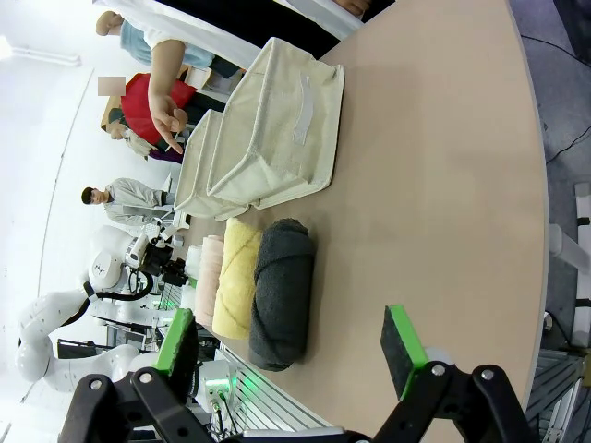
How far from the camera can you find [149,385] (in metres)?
0.086

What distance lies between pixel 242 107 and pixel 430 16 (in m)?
0.452

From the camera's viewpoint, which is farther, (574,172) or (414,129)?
(574,172)

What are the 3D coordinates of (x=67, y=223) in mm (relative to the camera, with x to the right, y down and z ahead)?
(-3740, -63, 4623)

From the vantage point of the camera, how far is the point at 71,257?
4.597m

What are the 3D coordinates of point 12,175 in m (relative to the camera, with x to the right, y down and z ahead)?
(-4.643, -0.849, 4.038)

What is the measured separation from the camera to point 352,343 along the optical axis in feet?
1.262

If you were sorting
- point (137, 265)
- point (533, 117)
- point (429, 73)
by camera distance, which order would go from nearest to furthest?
point (533, 117)
point (429, 73)
point (137, 265)

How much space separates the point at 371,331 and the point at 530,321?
0.186m

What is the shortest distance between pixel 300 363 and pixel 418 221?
10.84 inches

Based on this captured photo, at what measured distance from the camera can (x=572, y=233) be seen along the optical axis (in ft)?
2.815

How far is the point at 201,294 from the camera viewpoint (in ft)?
2.518

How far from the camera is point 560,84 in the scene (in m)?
0.913

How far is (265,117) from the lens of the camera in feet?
1.441

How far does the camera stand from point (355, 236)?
0.421 meters

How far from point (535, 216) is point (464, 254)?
7.6cm

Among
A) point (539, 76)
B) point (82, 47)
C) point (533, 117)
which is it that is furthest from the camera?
point (82, 47)

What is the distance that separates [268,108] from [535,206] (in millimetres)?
350

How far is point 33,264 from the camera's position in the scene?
4191 millimetres

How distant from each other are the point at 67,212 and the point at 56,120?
1.629 metres

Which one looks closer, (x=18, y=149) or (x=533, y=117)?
(x=533, y=117)

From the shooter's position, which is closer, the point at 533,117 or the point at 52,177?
the point at 533,117

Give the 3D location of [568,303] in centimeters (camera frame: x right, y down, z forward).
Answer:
(87.6, 24.3, 80.7)
